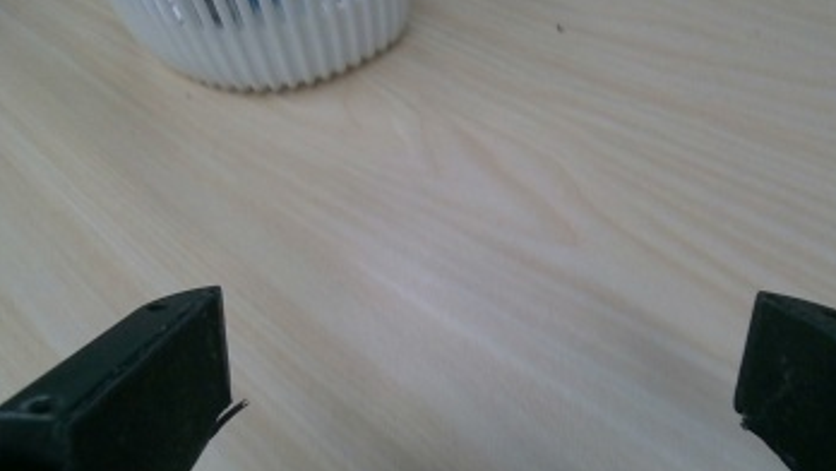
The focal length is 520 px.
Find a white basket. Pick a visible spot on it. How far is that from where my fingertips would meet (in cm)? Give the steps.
Where the fingertips would meet: at (470, 294), depth ~ 11.2 cm
White basket: at (258, 32), depth ~ 19.5 cm
Ahead = object depth - fingertip depth = 19.5 - 11.2 = 8.3 cm
Right of the fingertips ~ -7.3 cm
Down from the fingertips ~ -9.4 cm
Distance = sqrt(ahead**2 + right**2 + down**2) = sqrt(8.3**2 + (-7.3)**2 + (-9.4)**2) = 14.5 cm
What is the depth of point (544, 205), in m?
0.183
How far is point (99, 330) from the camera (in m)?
0.164
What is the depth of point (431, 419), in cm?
14.4
